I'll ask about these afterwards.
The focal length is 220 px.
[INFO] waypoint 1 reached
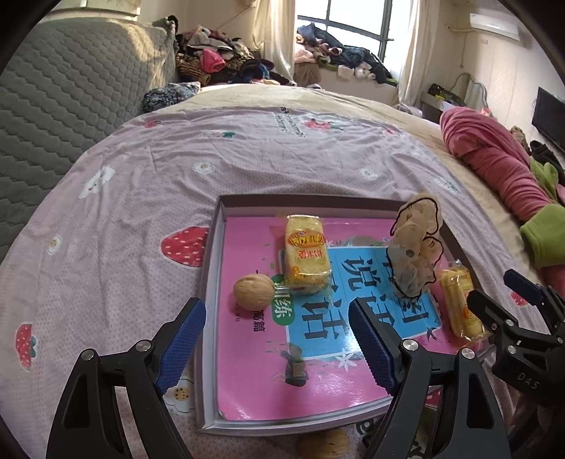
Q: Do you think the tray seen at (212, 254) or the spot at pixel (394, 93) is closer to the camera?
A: the tray seen at (212, 254)
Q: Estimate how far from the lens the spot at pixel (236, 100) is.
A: 73.5 cm
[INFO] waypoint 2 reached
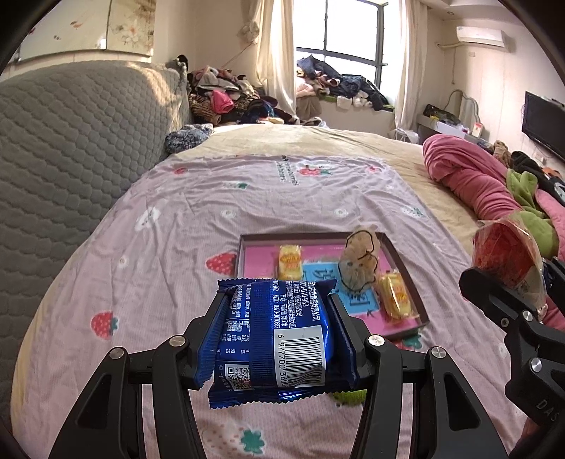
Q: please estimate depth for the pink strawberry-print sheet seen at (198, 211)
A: 50.8 cm
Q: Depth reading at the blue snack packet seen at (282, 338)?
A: 9.0 cm
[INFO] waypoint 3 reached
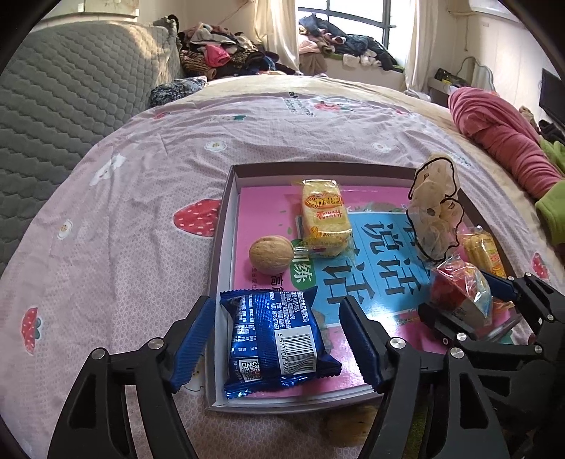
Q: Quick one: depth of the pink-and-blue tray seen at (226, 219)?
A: 18.5 cm
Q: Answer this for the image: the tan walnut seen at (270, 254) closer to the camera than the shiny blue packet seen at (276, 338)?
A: nope
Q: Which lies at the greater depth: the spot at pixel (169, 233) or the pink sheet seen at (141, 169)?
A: the pink sheet seen at (141, 169)
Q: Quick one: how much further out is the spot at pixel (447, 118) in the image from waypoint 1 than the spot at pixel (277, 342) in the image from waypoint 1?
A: 41.9 cm
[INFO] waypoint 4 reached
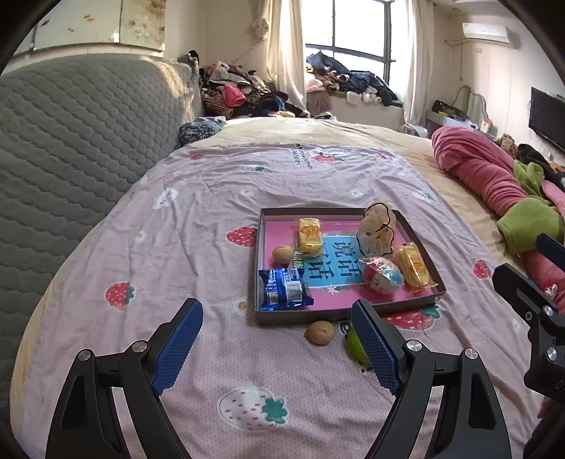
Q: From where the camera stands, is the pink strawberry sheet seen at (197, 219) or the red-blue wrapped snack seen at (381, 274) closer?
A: the red-blue wrapped snack
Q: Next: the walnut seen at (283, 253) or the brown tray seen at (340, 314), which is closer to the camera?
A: the brown tray
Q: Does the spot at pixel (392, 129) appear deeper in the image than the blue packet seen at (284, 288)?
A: yep
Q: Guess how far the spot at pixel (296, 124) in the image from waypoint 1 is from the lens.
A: 49.1 cm
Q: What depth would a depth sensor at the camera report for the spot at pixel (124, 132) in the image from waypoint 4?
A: 58.0 cm
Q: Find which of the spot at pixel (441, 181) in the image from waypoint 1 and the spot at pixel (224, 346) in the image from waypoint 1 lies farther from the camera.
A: the spot at pixel (441, 181) in the image from waypoint 1
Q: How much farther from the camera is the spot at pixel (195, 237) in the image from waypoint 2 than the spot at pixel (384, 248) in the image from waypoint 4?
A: 8.4 cm
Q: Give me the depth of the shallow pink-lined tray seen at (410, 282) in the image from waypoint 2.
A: 33.8 cm
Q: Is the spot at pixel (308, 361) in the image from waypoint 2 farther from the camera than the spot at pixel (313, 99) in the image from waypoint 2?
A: nope
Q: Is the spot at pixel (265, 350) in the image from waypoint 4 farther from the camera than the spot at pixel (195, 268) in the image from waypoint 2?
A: nope
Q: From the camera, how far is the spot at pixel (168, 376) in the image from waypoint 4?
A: 6.7 cm
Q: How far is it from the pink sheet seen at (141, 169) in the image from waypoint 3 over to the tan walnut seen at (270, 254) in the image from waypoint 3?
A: 27.4 cm
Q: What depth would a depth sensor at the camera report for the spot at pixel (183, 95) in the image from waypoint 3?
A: 75.1 cm
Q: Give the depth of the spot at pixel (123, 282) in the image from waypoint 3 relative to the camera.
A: 16.1 cm
